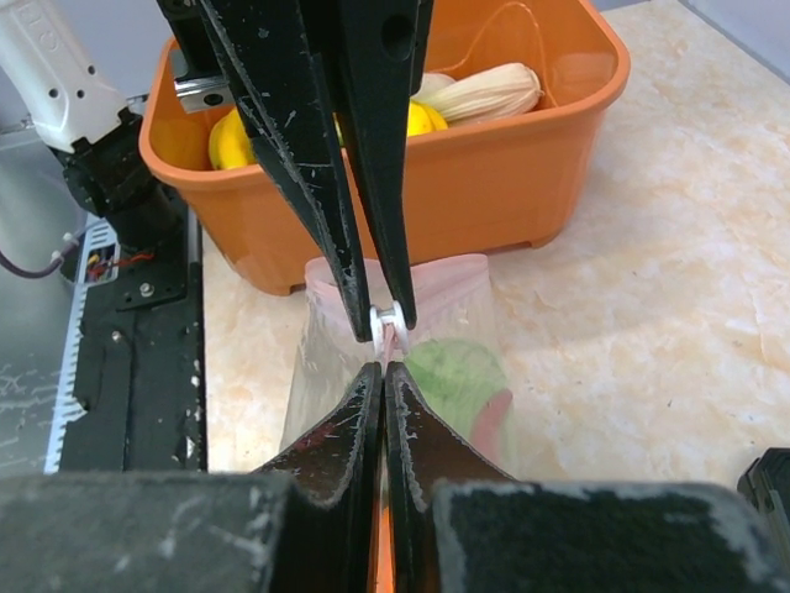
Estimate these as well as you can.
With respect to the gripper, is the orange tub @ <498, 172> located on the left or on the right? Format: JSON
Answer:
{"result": "right"}
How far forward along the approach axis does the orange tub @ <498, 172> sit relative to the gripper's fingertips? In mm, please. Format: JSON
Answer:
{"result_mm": 260}
